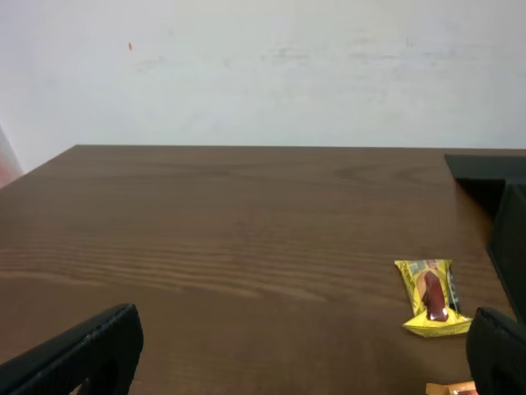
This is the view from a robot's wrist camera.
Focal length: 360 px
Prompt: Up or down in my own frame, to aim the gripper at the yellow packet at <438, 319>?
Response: Go down.

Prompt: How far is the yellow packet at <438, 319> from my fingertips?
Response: About 0.213 m from the yellow packet at <438, 319>.

